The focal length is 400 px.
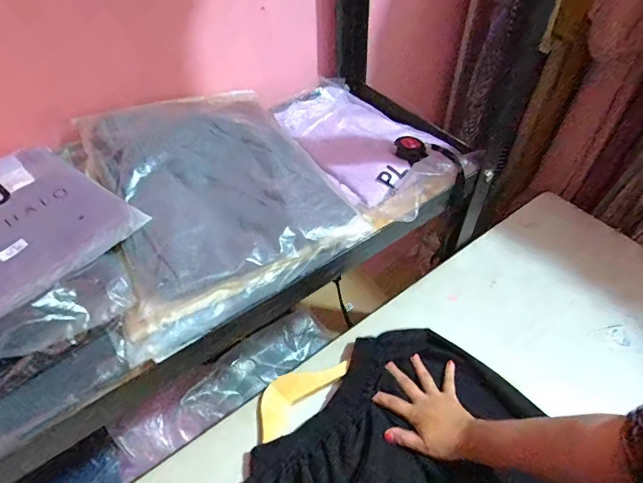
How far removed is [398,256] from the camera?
44.34 inches

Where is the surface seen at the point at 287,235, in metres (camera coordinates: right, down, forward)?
(-0.043, -0.008, 0.521)

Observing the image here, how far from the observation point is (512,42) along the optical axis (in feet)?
2.362

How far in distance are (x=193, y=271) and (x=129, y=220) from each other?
0.368 ft

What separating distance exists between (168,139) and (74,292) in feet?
0.828

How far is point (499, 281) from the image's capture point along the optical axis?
0.757 metres

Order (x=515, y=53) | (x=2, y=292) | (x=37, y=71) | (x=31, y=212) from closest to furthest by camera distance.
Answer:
(x=2, y=292) < (x=31, y=212) < (x=37, y=71) < (x=515, y=53)

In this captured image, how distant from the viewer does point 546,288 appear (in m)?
0.734

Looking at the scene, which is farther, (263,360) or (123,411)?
(263,360)

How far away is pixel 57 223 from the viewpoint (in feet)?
1.613

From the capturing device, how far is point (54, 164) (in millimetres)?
577

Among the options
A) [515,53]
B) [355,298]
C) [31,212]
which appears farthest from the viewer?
[355,298]

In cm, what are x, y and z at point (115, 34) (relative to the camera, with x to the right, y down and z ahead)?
(-30.8, -31.0, 60.6)

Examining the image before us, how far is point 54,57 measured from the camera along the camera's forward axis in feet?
2.114

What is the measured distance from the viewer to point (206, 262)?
0.491 m

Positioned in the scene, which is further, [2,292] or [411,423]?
[411,423]

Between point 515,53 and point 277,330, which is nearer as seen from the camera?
point 515,53

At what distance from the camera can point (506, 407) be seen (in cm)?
60.3

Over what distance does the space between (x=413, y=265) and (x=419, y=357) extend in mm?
491

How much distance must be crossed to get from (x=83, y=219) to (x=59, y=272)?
72 mm

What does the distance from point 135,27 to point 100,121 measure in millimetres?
149

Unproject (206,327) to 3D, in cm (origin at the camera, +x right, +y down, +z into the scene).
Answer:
(-14.2, 10.6, 50.5)

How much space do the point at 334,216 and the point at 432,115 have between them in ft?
2.432
